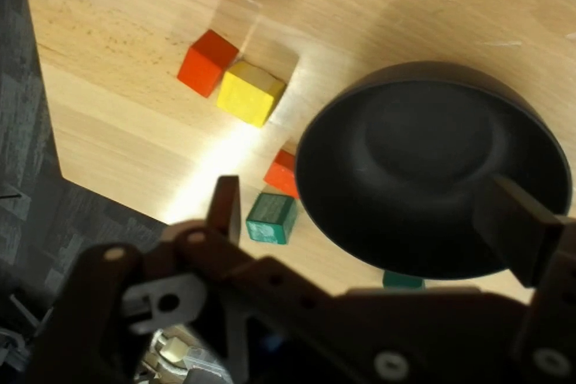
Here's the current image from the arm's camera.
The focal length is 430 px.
> Sanity check: how long is the orange-red block seen at x=210, y=55 really? No need to be exact.
2 inches.
> Measure the width of the orange-red block seen at x=210, y=55 from the image. No need to be exact.
1 inch.
> Quick one: depth of the orange-red block seen at x=210, y=55? No need to be exact.
12 inches.
> the depth at the yellow block seen at x=252, y=89? No need to be exact.
12 inches.
> is the yellow block seen at x=252, y=89 thinner than 2.5 inches across
Yes.
